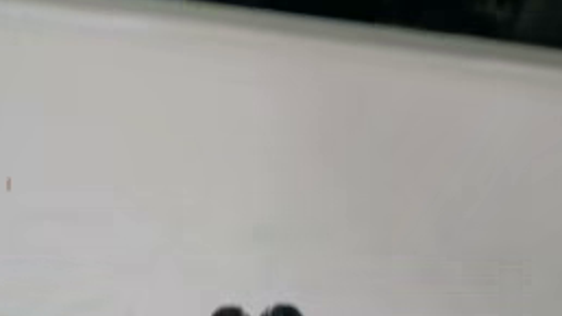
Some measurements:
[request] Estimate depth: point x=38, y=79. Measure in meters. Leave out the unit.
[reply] 0.716
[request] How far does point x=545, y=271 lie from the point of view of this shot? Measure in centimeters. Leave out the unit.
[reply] 83.5
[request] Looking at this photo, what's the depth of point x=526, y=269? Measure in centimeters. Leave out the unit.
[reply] 83.3
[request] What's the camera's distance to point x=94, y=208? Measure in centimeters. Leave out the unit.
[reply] 77.3
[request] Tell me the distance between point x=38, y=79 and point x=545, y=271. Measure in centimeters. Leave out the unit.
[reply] 60.3
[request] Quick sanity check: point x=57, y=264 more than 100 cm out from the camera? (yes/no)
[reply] no
